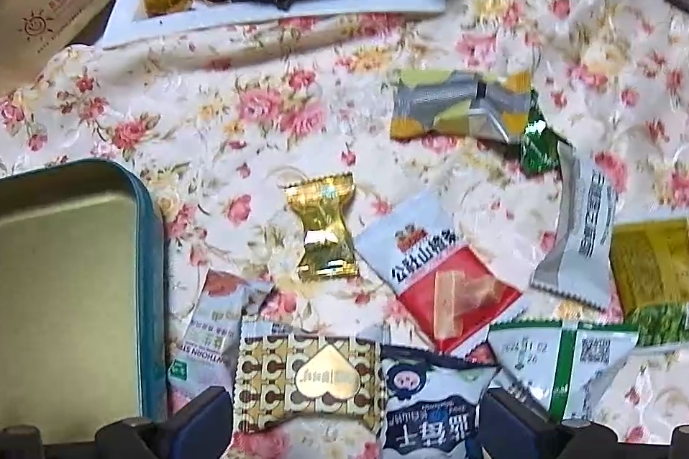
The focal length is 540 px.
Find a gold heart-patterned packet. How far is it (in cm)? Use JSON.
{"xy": [308, 380], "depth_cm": 21.4}
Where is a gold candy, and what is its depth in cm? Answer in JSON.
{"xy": [323, 237], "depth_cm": 25.1}
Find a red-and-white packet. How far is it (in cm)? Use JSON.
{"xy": [441, 276], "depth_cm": 23.7}
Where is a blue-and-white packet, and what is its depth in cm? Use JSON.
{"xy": [434, 420], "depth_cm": 20.0}
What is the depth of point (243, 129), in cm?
28.5
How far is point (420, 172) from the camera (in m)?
0.266
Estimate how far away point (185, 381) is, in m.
0.229
